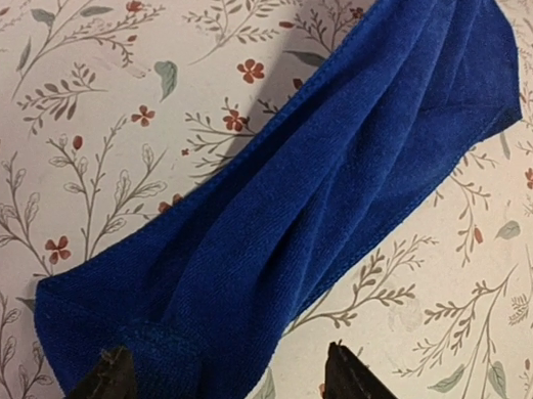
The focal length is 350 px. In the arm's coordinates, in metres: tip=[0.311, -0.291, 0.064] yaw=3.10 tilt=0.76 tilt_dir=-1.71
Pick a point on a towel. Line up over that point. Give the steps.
Towel: at (202, 292)
Where the gripper would land: (220, 344)
Offset right in the image ≈ -0.008 m
Offset up in the image ≈ 0.022 m
Image right, in the arm's axes = (cos(yaw), sin(yaw)) = (cos(3.10), sin(3.10)) = (-0.999, 0.042)
Image up, in the arm's axes = (-sin(yaw), cos(yaw)) = (-0.042, -0.999)
Move = offset right * image right + offset up * image up = -0.008 * (-0.999, 0.042) + 0.022 * (-0.042, -0.999) = (0.007, -0.022) m
New position = tip + move = (0.311, -0.291) + (0.007, -0.022) = (0.318, -0.313) m
Length of the move = sqrt(0.007^2 + (-0.022)^2) = 0.023 m
Lined up already (within 0.02 m)? 0.023 >= 0.02, so no
